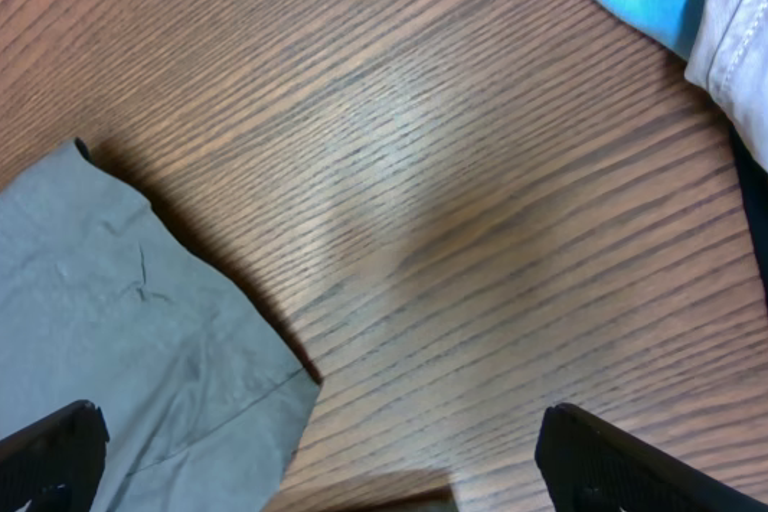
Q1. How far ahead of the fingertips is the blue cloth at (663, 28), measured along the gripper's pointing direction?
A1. 132 mm

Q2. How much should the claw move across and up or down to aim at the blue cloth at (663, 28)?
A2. Right by 134 mm / up by 77 mm

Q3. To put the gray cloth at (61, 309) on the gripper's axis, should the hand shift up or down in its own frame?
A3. Down

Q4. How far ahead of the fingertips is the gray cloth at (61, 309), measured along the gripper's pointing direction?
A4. 162 mm

